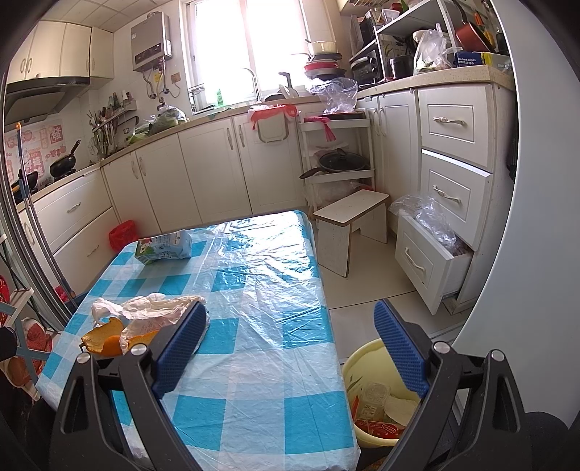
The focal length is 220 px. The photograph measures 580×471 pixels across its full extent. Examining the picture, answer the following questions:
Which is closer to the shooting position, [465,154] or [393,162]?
[465,154]

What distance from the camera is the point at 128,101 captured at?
1314 mm

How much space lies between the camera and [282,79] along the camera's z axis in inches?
54.65

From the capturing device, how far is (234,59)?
4.554 feet

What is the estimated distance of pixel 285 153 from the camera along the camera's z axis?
126.2 centimetres

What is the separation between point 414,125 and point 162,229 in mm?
1676

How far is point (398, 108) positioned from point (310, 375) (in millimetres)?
922

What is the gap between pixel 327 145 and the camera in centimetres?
116.2

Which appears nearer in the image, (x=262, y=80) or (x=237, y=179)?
(x=237, y=179)

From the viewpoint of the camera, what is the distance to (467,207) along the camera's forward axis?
0.46m

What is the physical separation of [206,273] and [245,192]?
1.11 m

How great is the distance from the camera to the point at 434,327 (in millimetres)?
612

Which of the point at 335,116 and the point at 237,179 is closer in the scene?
the point at 335,116

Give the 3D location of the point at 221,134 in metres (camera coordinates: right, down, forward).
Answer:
(-0.413, -0.660, 1.191)

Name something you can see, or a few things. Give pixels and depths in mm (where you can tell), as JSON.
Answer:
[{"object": "carton", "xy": [163, 246], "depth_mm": 387}, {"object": "peels", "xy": [105, 335]}, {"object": "wrapper", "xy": [160, 308], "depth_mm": 272}, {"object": "white stool", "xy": [352, 224]}, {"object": "yellow bin", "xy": [373, 395], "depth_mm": 364}, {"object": "plastic bag", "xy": [433, 221], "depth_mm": 580}]

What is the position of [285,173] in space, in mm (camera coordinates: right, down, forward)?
(-27, -430, 1327)

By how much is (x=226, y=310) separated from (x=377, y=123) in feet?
3.45

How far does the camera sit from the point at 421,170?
2.190 ft
